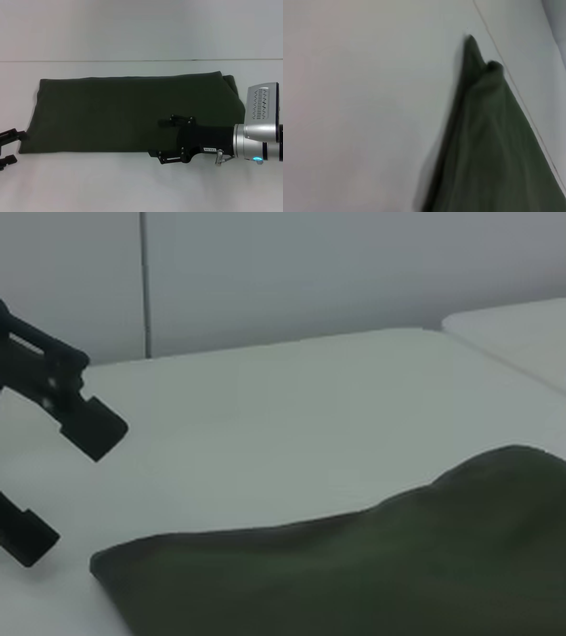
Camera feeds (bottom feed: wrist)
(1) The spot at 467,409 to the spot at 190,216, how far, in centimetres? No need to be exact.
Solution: Estimated: 22 centimetres.
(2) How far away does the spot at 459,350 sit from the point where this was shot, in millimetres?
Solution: Roughly 764 millimetres from the viewpoint.
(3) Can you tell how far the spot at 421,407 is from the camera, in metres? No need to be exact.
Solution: Depth: 0.67 metres.
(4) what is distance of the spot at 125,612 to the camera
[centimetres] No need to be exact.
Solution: That's 44 centimetres.
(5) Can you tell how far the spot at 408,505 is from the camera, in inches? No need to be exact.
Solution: Around 21 inches.
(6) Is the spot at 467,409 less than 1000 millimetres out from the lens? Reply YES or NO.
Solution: YES
